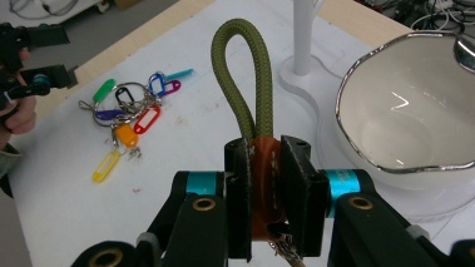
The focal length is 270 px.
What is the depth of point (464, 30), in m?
1.09
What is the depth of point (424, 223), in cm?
25.8
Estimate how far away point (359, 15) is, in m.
0.42
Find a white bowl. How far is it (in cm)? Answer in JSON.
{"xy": [419, 113], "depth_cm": 27.9}
